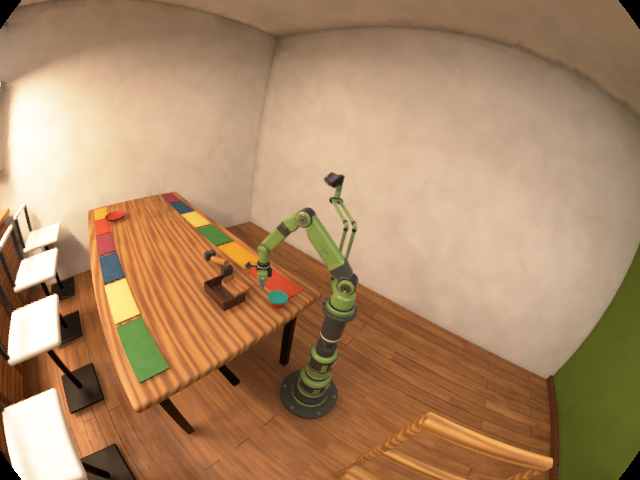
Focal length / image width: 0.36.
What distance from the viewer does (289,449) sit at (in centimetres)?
102.2

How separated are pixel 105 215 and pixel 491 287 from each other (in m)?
3.91

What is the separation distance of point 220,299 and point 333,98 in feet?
8.20

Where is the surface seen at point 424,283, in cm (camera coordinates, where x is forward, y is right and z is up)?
(235.2, 115.9, -48.3)

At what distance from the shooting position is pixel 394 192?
2315mm

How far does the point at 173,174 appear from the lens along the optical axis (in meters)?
2.44

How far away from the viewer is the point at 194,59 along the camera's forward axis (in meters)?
1.88

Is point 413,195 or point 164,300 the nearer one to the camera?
point 164,300

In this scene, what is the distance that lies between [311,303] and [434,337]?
173.3 cm

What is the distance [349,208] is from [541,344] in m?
2.89

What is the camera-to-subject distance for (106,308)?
783mm

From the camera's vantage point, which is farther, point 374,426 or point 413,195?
point 413,195

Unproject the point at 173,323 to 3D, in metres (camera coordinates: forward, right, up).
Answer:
(0.878, -0.684, -0.390)

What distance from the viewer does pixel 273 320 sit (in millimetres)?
1067

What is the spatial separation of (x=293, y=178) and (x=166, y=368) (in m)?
2.78

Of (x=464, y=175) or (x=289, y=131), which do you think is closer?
(x=464, y=175)

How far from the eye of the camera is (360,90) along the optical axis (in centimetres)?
218.5

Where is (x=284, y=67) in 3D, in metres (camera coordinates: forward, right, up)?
(2.659, -0.513, 2.490)

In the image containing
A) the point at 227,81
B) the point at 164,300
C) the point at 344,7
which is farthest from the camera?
the point at 227,81

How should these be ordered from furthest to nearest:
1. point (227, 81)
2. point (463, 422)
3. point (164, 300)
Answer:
point (227, 81) > point (463, 422) > point (164, 300)

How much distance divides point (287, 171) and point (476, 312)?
2.99m

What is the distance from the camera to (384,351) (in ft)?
6.33

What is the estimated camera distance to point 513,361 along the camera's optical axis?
5.865ft
